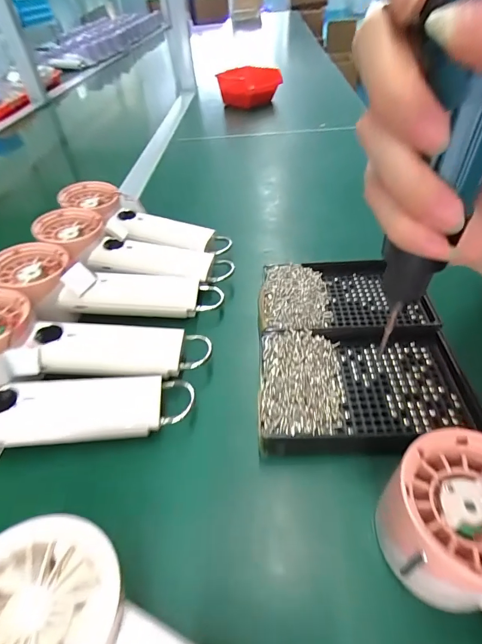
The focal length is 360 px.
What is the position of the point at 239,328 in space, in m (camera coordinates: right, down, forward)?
(-0.001, 0.006, 0.345)

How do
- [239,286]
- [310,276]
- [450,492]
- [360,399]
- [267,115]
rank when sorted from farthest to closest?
[267,115]
[239,286]
[310,276]
[360,399]
[450,492]

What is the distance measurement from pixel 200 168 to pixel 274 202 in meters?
0.353

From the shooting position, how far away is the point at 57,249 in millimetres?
328

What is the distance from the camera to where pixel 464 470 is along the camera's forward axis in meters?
0.171

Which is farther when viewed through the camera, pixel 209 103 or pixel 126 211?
pixel 209 103

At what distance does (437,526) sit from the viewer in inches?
6.12

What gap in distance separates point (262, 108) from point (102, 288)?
0.762 m

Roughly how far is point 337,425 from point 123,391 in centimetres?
14.5

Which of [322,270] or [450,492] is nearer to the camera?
[450,492]

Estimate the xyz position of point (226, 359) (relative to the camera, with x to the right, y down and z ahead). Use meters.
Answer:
(-0.013, 0.032, 0.318)

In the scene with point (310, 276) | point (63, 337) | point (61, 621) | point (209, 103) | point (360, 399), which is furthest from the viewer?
point (209, 103)

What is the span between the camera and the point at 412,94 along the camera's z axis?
0.122 metres

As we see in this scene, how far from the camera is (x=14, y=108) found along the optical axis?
1.003 meters

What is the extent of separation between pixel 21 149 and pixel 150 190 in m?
0.619

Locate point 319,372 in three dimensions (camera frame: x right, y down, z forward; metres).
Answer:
(0.055, 0.035, 0.253)

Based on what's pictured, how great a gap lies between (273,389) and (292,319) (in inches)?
2.73

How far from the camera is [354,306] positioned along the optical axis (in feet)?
1.015

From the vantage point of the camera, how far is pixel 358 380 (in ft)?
0.831

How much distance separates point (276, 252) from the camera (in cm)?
40.7

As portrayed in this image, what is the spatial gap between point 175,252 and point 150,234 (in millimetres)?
42

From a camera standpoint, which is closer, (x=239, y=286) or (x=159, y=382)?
(x=159, y=382)

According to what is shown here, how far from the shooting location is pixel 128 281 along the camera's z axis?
332 millimetres
